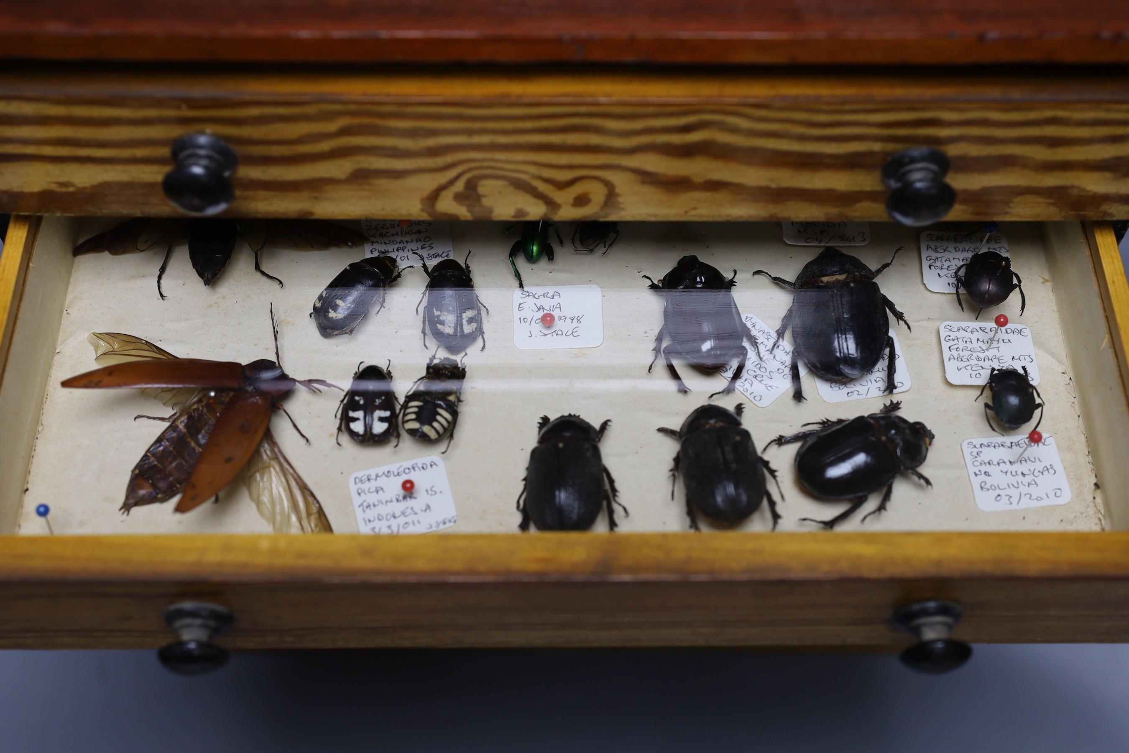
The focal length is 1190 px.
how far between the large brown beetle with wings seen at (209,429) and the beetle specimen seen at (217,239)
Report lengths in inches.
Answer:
2.4 in
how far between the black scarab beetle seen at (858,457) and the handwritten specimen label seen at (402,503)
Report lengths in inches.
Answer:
4.9 in
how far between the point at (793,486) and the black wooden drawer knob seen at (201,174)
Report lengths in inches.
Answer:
6.8 in
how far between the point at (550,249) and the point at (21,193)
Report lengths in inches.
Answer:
5.8 in
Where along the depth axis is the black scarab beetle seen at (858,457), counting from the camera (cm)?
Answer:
31.9 cm
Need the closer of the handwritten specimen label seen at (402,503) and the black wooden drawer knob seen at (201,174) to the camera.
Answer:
the black wooden drawer knob
